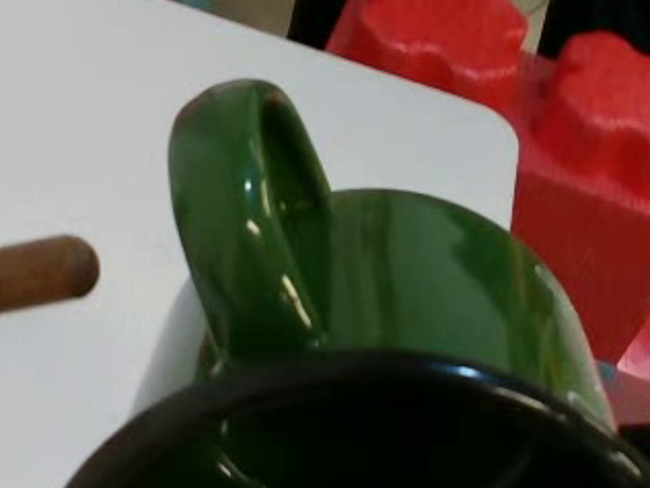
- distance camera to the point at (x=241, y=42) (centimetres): 73
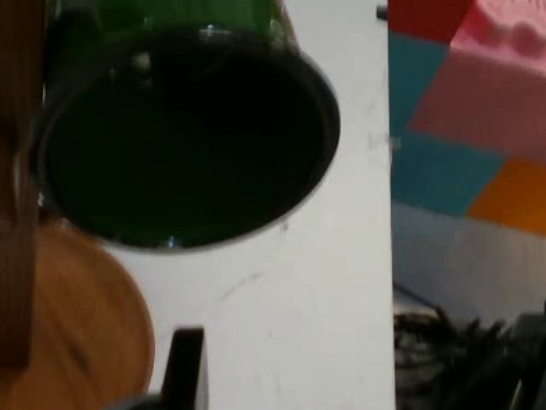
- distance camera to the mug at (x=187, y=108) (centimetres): 30
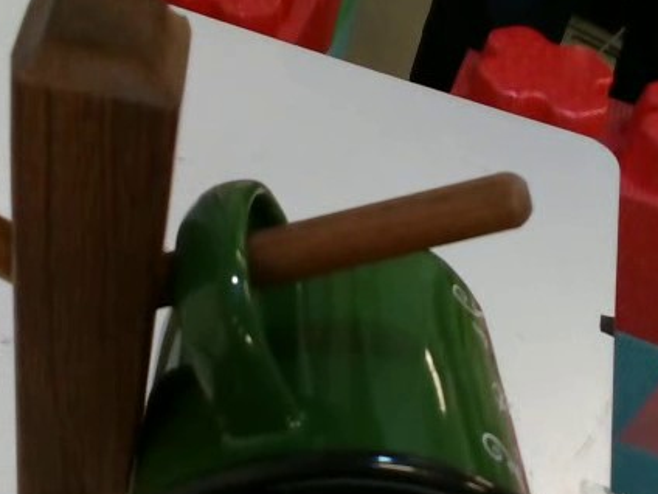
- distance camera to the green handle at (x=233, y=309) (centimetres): 15
